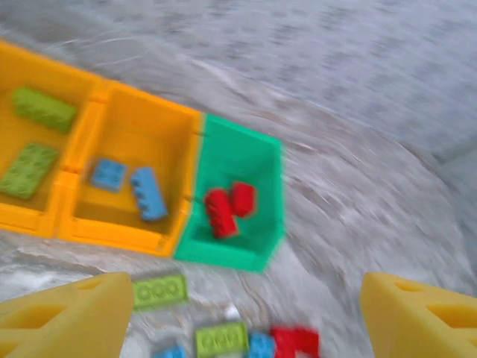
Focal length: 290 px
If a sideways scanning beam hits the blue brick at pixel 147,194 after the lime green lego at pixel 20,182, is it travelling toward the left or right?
right
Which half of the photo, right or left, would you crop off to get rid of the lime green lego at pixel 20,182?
left
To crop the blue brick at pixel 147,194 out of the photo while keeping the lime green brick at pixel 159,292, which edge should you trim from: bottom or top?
top
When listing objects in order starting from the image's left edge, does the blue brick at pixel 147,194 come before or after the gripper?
before
